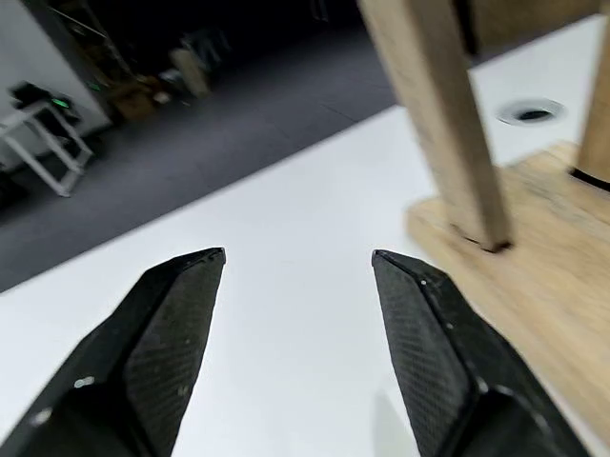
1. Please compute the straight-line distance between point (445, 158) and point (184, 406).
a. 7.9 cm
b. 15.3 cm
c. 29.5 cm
b
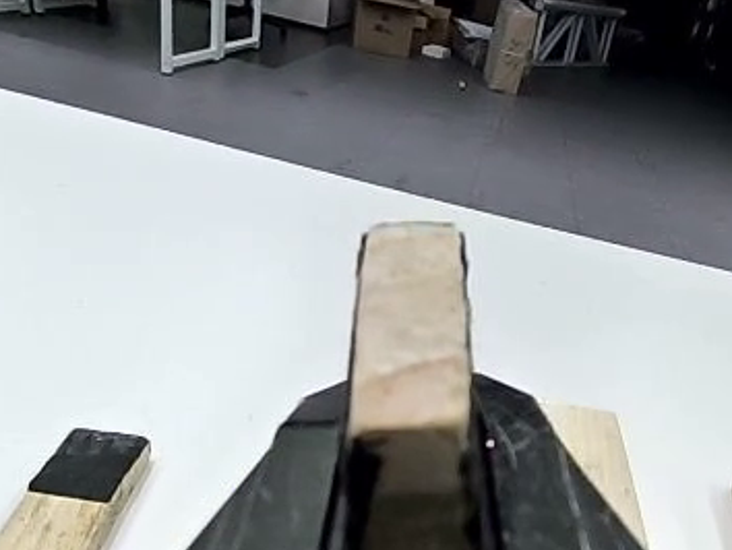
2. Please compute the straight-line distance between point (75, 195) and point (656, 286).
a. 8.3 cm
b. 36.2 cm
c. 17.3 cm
b
